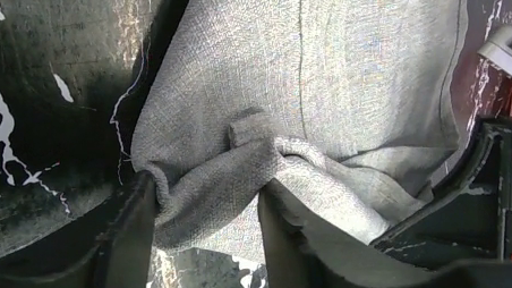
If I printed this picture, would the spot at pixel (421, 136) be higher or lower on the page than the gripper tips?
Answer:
higher
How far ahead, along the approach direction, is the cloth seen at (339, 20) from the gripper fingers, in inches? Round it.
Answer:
4
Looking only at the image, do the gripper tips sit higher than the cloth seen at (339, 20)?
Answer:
no
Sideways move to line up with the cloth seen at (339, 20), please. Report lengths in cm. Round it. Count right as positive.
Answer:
6
